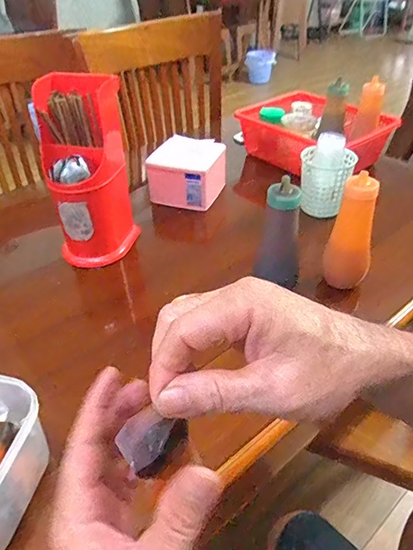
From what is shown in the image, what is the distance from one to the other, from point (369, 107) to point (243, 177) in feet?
1.08

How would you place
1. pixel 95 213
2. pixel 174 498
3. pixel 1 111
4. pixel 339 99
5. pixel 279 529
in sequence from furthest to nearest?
pixel 1 111 → pixel 339 99 → pixel 95 213 → pixel 279 529 → pixel 174 498

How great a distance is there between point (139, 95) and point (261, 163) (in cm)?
36.4

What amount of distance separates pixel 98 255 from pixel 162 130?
58.0cm

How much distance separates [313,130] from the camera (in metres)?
0.92

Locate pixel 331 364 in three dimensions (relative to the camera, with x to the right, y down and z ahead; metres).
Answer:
(0.064, 0.046, 0.218)

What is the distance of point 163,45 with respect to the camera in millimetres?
1044

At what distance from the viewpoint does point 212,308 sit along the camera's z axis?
0.23 meters

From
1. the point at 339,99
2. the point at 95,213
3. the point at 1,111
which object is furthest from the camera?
the point at 1,111

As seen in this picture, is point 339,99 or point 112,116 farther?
point 339,99

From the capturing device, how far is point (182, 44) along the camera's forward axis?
105.7cm

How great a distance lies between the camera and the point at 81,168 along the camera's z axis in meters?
0.64

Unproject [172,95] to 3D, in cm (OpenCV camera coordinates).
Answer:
(-9.0, -47.6, 112.7)

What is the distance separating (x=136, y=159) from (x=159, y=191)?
0.37m

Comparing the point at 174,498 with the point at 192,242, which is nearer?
the point at 174,498

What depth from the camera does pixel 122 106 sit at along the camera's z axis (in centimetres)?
108.4

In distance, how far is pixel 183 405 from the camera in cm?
22.3

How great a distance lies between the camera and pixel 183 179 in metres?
0.80

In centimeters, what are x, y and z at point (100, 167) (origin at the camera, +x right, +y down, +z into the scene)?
(-16.4, -16.6, 65.8)

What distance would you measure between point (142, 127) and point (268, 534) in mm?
963

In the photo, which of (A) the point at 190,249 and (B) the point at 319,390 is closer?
(B) the point at 319,390

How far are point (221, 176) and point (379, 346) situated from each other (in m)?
0.71

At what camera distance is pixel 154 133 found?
1.16 meters
